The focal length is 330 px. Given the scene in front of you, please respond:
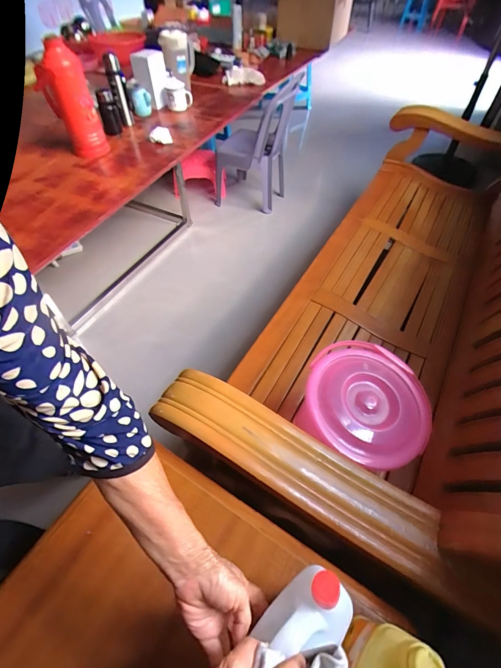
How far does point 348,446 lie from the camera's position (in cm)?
62.6

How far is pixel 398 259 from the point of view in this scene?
50.38 inches

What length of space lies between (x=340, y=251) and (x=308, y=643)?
1.15 meters

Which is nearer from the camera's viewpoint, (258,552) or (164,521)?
(164,521)

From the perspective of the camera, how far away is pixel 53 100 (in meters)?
1.17

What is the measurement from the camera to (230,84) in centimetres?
183.5

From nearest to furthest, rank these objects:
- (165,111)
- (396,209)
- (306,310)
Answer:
(306,310)
(396,209)
(165,111)

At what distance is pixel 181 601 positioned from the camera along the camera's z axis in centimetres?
34.6

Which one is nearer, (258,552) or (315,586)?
(315,586)

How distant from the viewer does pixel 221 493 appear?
1.977ft

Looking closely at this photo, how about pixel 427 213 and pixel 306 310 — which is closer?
pixel 306 310

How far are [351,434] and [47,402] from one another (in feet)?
1.75

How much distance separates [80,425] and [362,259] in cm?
114.4

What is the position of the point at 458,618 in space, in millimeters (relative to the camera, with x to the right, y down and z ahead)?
(345, 473, 550)

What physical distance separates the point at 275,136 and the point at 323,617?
2107 millimetres

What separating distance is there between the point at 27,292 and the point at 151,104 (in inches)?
68.72

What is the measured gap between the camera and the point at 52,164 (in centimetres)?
129.2

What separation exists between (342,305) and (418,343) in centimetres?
26.1

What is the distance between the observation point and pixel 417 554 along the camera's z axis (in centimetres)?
51.1

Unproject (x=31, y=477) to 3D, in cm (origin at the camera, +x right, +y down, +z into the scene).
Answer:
(-42.1, 27.6, 63.6)

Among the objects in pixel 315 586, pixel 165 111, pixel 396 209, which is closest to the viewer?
pixel 315 586

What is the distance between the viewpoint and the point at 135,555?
54.6 centimetres

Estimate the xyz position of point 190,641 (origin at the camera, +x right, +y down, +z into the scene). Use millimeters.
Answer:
(-88, 450, 484)
